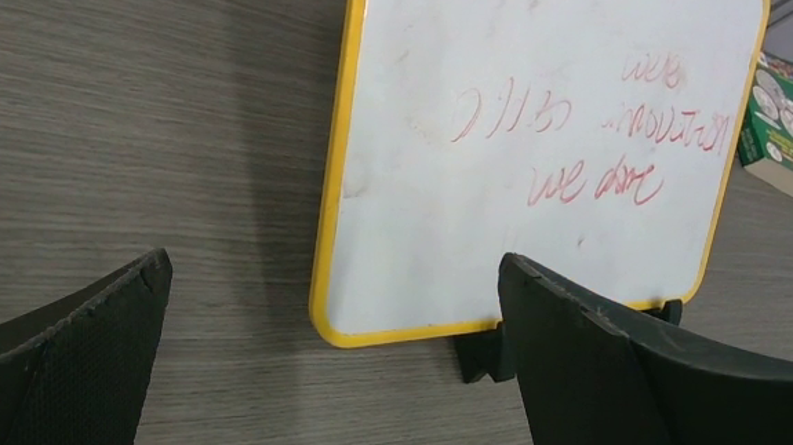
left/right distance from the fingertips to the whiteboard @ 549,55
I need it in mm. 97 mm to the right
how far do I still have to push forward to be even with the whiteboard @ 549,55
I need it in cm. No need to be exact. 13 cm
